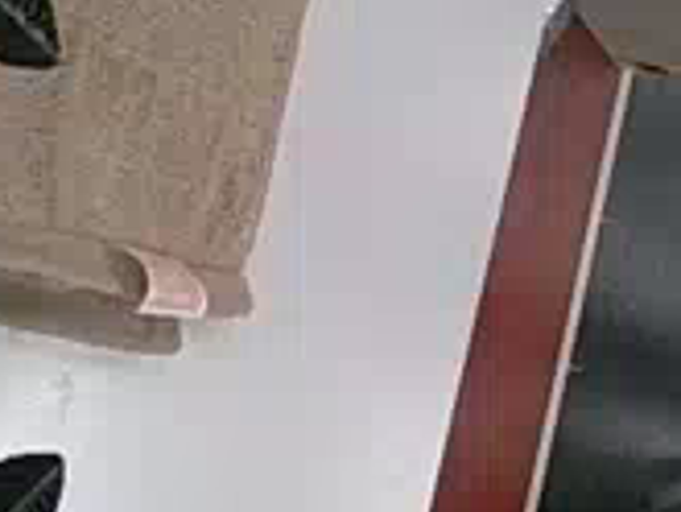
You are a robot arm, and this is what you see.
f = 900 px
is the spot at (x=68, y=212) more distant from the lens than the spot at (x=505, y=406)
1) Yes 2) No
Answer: 2) No
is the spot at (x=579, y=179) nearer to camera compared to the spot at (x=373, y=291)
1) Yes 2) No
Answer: 2) No
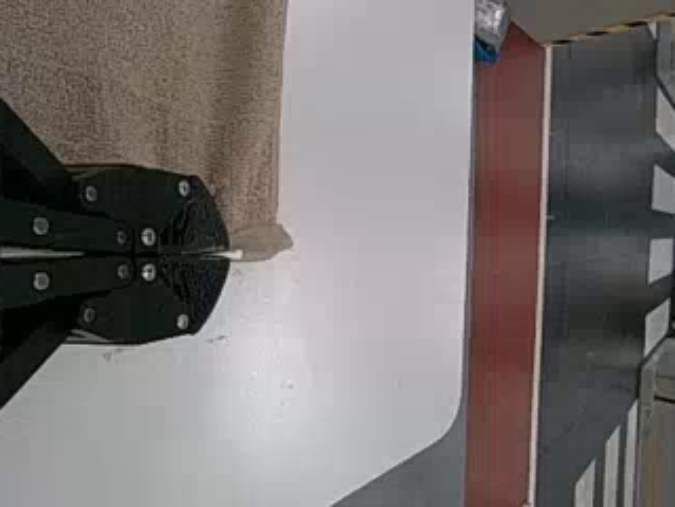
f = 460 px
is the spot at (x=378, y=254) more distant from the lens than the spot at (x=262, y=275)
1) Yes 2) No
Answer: 1) Yes
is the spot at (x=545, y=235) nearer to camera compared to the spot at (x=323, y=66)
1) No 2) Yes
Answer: 1) No
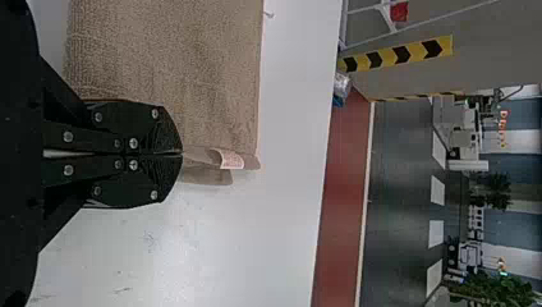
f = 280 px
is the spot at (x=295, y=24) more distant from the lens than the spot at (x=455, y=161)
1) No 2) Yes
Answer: 1) No
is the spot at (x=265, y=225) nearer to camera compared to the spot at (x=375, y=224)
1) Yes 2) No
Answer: 1) Yes
